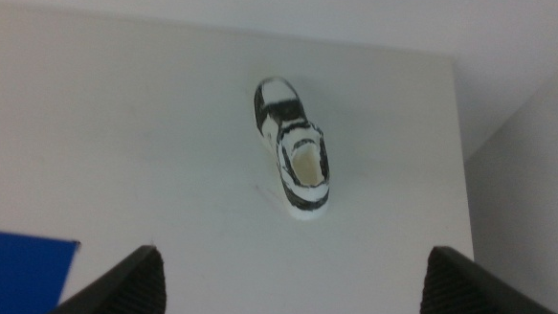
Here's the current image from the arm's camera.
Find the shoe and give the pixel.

[293, 145]

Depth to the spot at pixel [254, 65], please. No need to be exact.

0.53 m or so.

